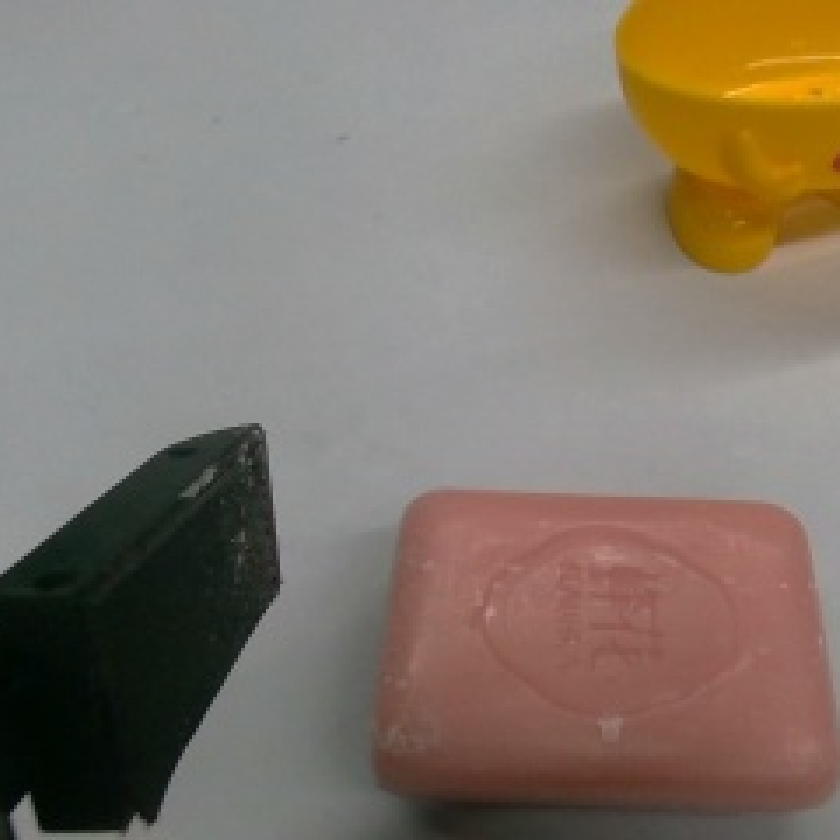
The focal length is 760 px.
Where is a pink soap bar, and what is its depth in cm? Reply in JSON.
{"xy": [603, 670], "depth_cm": 12.4}
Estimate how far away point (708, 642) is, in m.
0.127
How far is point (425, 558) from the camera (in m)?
0.136
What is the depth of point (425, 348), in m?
0.199
